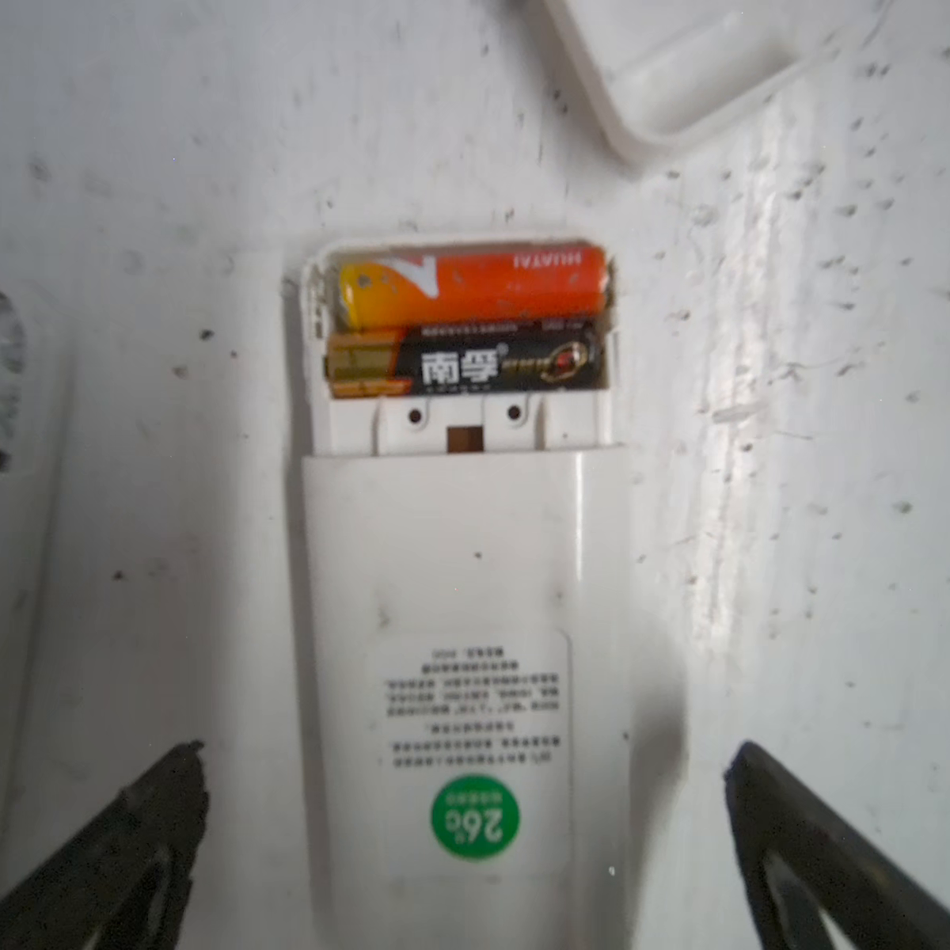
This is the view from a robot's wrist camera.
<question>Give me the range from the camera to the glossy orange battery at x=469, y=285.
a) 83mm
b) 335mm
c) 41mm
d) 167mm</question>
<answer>a</answer>
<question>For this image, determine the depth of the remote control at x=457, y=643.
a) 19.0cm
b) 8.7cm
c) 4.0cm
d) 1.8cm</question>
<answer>b</answer>
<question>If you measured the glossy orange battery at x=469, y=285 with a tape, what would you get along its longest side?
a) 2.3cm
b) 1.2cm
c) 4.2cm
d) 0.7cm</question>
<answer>c</answer>
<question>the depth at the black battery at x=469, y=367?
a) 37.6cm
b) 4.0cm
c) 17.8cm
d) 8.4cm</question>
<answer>d</answer>
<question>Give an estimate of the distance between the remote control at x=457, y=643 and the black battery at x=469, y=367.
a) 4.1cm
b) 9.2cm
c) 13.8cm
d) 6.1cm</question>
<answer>a</answer>
